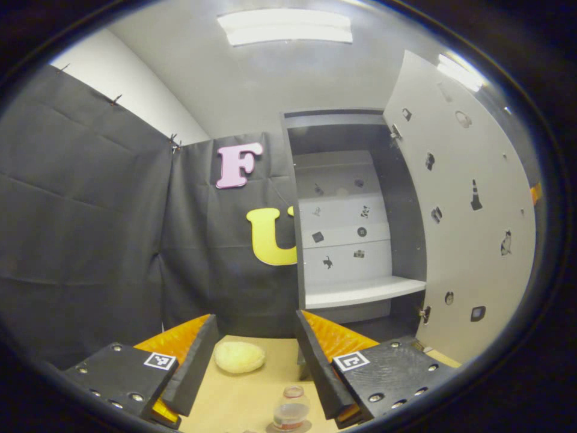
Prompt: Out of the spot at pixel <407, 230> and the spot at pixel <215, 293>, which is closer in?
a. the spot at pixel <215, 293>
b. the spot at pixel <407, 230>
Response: b. the spot at pixel <407, 230>

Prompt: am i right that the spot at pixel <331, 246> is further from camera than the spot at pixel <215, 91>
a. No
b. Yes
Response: a. No

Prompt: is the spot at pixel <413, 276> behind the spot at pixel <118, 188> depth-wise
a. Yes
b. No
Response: b. No

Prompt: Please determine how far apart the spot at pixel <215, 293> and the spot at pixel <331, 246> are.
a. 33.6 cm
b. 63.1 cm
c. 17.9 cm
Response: b. 63.1 cm

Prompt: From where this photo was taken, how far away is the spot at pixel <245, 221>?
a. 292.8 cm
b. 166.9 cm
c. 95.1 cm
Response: c. 95.1 cm

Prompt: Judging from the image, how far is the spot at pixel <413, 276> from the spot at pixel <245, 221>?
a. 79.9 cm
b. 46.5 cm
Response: a. 79.9 cm

